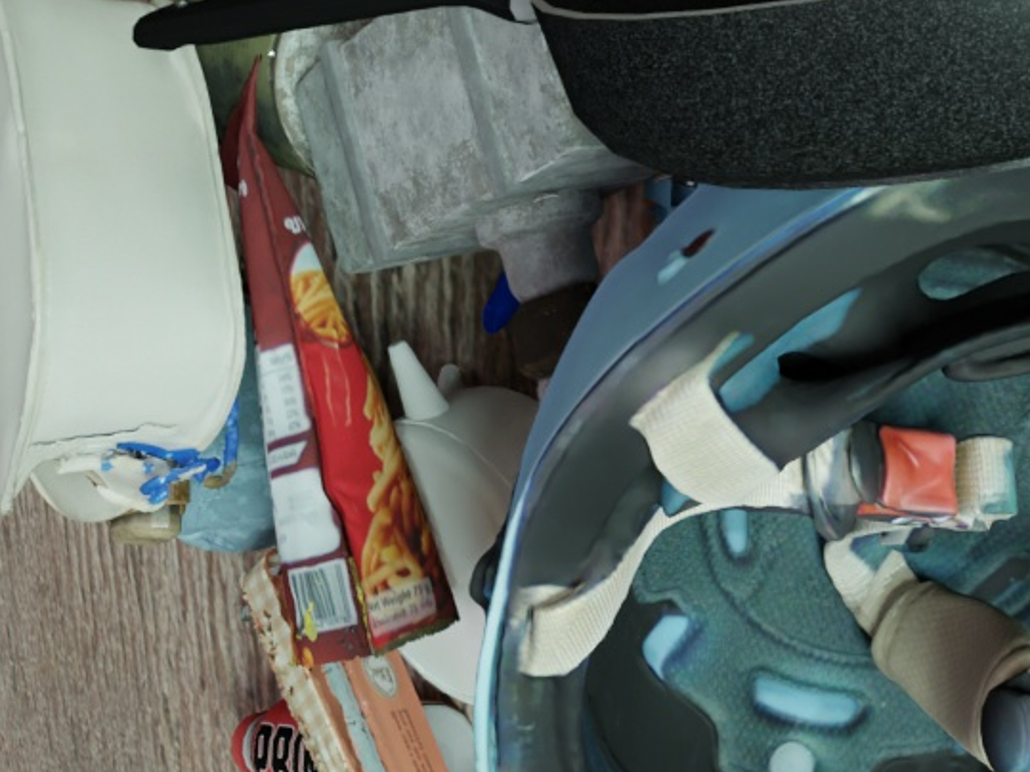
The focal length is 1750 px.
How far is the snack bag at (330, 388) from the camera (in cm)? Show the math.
Edges: (245, 87), (418, 639)
True span ≈ 21.3 cm
Span in pixels = √((418 − 245)² + (639 − 87)²) = 578 px
Distance from the camera = focal length × true span / span in pixels = 1750 × 21.3 / 578 = 64.5 cm
